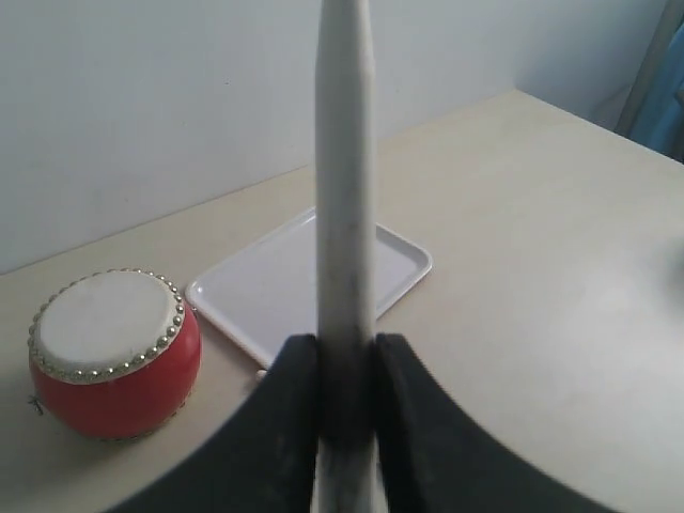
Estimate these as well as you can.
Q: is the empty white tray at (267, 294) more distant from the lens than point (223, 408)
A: Yes.
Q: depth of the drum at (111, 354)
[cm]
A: It's about 41.6 centimeters away.
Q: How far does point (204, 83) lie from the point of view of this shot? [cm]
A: Around 65.1 centimeters.
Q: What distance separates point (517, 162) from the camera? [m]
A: Point (517, 162) sits about 0.860 meters away.
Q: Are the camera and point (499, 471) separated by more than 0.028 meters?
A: Yes.
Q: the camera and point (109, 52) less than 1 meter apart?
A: Yes.
